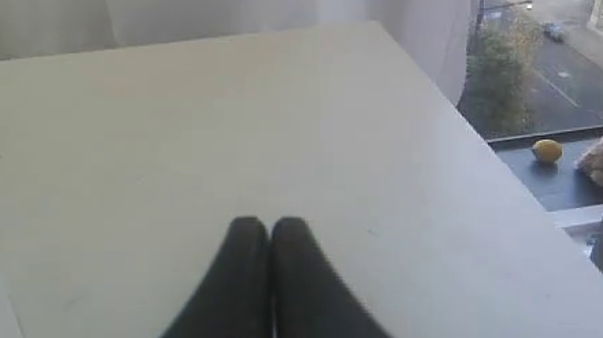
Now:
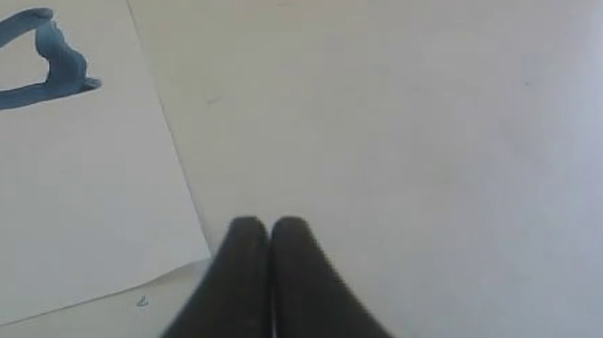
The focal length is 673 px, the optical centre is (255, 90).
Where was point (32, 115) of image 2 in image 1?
out of view
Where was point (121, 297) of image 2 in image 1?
out of view
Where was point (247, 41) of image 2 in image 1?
[103, 225]
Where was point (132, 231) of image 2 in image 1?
out of view
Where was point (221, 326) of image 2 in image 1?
on the gripper
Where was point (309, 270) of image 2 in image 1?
on the gripper
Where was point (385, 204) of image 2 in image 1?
out of view
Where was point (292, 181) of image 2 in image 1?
out of view
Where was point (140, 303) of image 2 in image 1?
out of view
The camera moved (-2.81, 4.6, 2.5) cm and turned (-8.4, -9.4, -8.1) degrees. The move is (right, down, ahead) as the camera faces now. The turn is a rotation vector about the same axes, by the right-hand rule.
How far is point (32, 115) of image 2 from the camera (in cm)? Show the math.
Same point in image 1: out of view, so can't triangulate
Depth by eye ≈ 39.2 cm
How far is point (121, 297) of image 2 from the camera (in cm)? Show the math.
Same point in image 1: out of view, so can't triangulate
Depth by eye ≈ 28.7 cm
